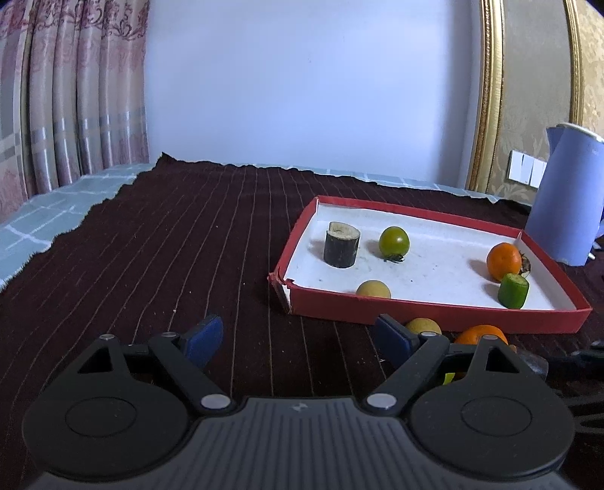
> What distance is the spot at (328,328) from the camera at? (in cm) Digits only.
20.3
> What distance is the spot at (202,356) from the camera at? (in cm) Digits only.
10.9
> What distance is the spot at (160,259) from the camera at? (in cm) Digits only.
27.1
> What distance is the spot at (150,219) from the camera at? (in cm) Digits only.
35.6
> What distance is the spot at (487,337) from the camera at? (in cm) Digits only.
8.5
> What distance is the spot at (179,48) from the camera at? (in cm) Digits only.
80.0
